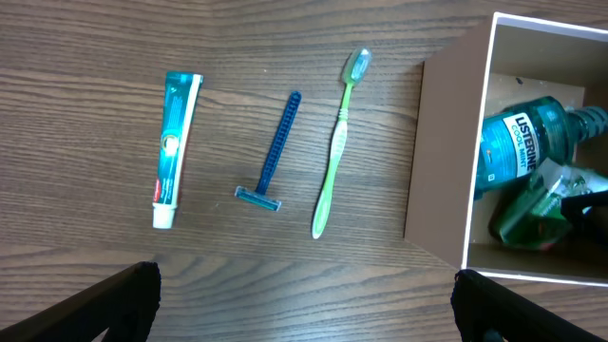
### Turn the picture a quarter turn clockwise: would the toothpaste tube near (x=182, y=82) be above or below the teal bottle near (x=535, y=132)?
Above.

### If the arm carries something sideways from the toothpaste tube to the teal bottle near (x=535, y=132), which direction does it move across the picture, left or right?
Right.

